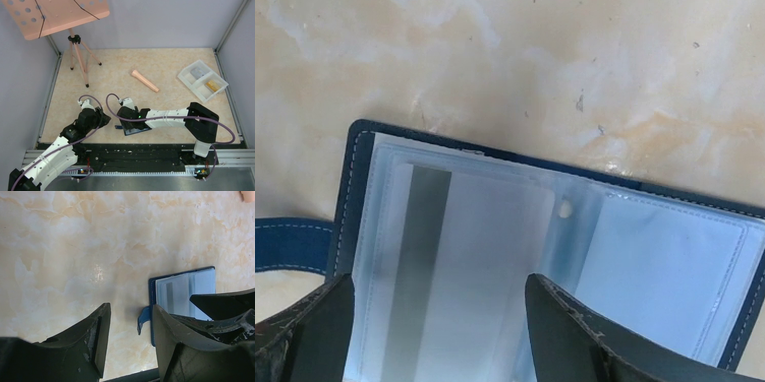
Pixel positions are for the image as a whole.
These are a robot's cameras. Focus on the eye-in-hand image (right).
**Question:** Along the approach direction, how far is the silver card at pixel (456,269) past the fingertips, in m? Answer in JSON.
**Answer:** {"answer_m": 0.008}

